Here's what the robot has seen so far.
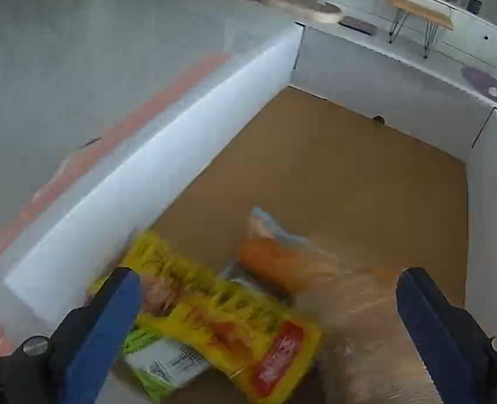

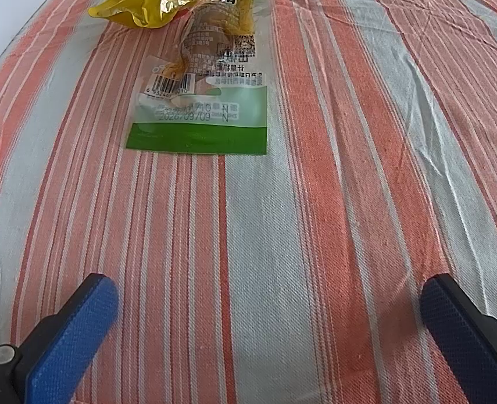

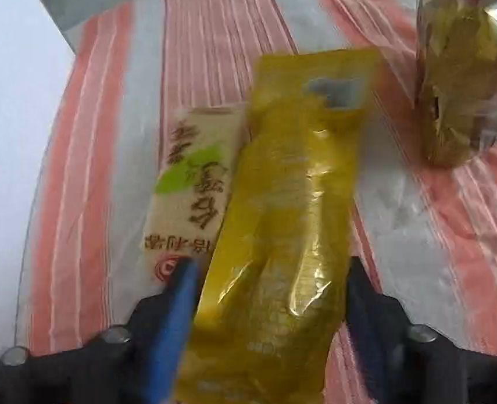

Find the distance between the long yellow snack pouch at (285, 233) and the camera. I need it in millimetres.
Approximately 115 millimeters
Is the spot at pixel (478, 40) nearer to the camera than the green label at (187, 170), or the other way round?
The spot at pixel (478, 40)
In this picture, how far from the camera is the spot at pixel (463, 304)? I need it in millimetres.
Approximately 109 millimeters
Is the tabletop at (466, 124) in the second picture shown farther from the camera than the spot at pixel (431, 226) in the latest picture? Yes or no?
Yes
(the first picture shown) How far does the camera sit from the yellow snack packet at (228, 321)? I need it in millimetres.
Approximately 229 millimeters
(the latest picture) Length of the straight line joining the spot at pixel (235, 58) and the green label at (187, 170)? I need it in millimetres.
Approximately 88 millimeters
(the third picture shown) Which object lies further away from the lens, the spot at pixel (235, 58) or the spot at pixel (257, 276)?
The spot at pixel (235, 58)
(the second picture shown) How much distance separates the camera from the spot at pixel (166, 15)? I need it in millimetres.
Approximately 189 millimeters
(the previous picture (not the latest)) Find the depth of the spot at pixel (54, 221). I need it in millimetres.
Approximately 133 millimeters
